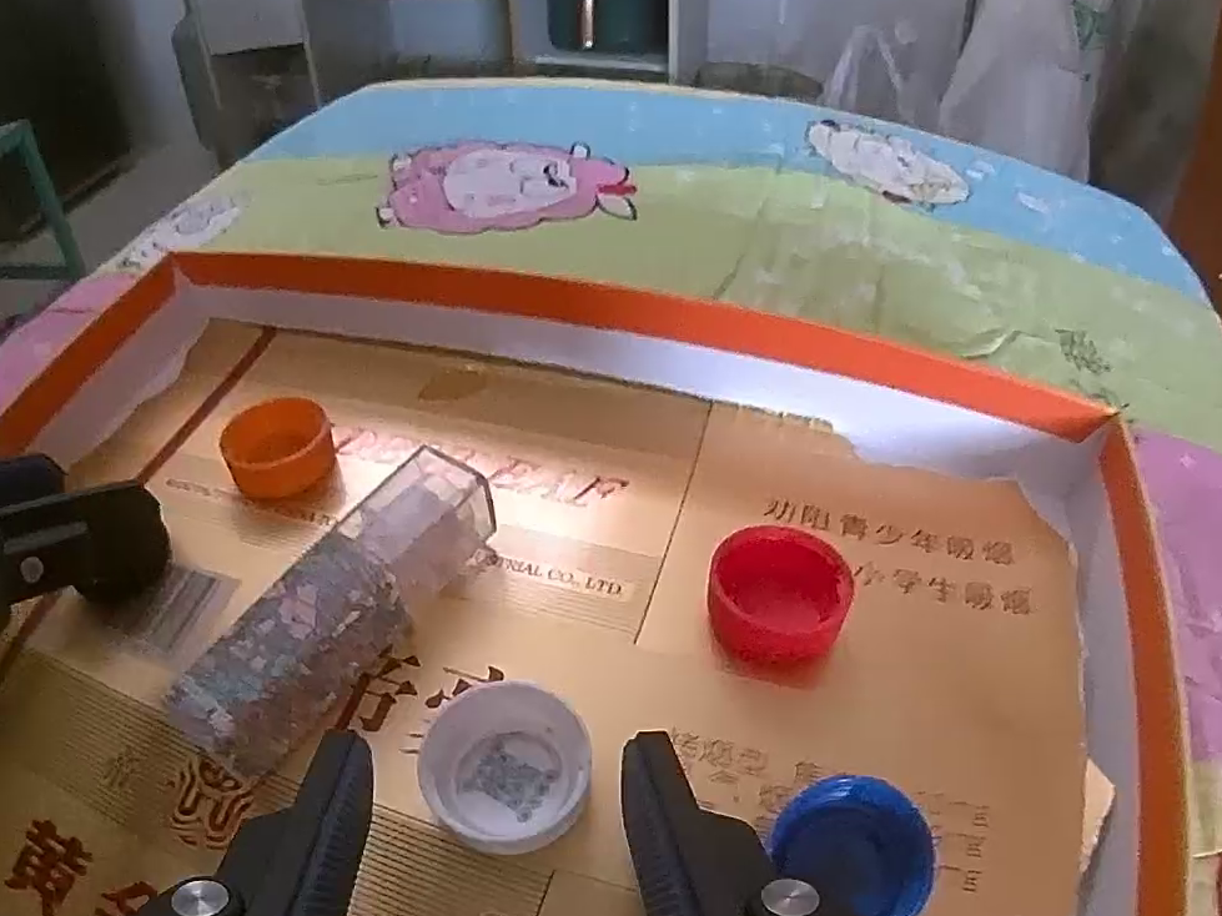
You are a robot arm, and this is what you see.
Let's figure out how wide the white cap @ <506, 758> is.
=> 1.2 in
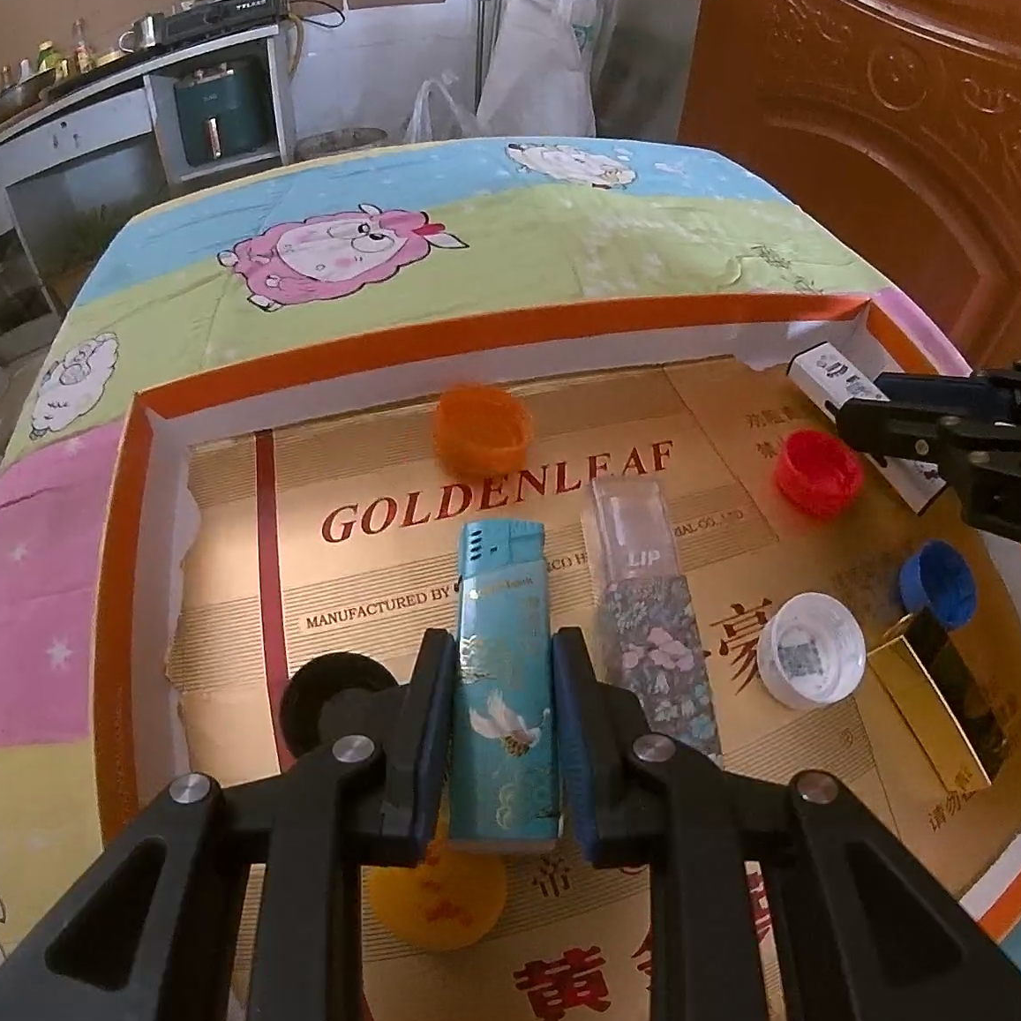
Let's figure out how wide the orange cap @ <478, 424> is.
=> 1.2 in
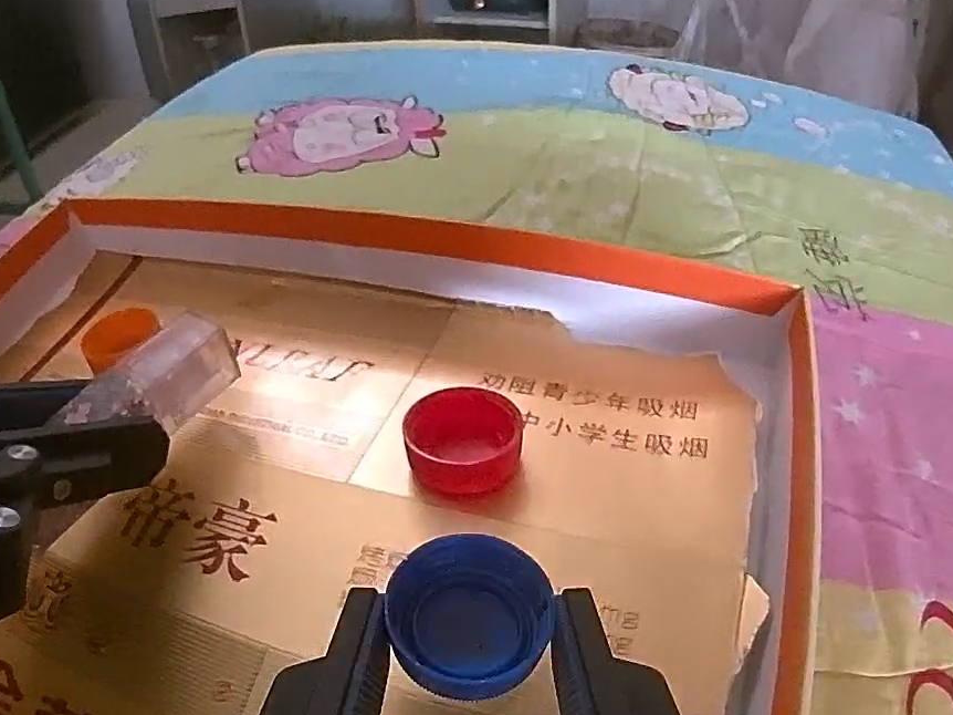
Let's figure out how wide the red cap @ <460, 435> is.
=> 1.2 in
